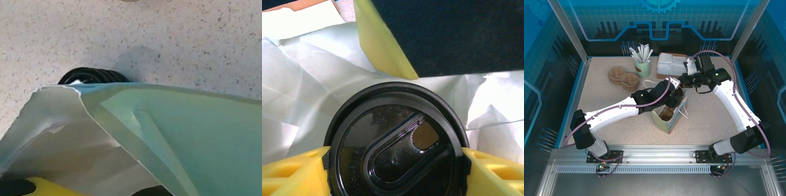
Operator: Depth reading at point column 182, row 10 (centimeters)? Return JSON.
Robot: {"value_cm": 43.6}
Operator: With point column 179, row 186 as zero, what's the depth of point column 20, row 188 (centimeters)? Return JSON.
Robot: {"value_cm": 5.3}
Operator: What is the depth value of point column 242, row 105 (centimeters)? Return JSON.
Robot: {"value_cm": 12.8}
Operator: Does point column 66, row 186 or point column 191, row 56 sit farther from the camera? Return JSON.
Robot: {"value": "point column 191, row 56"}
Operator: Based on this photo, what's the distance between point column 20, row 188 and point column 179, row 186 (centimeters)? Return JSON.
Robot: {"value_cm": 7.3}
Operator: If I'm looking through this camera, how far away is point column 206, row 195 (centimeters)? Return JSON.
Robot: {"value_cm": 10.0}
